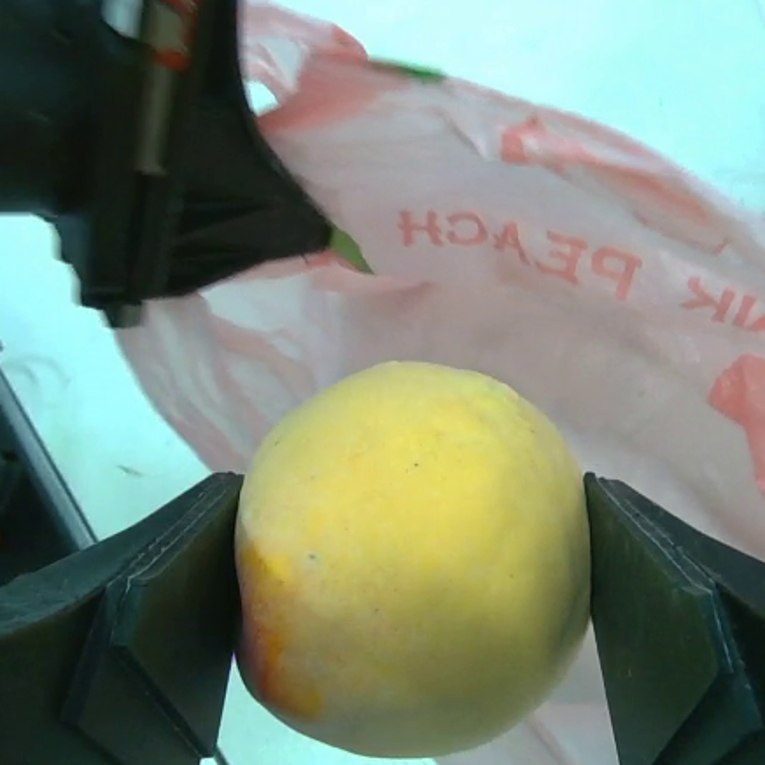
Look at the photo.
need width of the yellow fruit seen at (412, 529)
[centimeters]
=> 6.1 cm.
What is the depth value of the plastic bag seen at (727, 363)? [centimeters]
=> 27.0 cm.
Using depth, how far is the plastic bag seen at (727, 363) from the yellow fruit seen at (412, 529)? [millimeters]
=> 208 mm.
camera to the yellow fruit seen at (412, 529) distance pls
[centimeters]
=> 10.6 cm.
